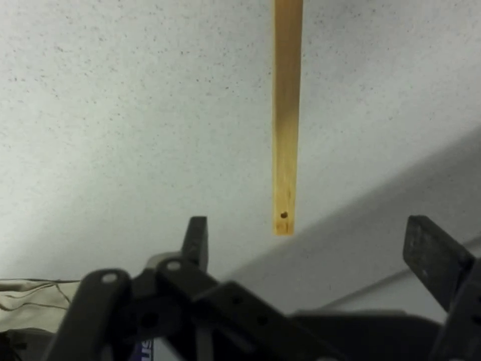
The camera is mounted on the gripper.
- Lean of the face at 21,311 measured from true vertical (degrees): 75
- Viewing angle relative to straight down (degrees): 51
